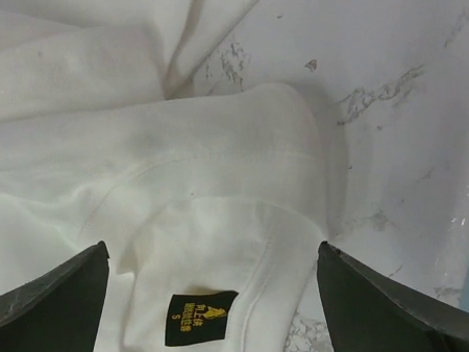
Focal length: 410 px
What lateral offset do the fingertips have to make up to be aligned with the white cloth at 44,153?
Just about 0.079 m to the left.
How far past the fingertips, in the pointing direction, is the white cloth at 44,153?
0.059 m in the pointing direction.
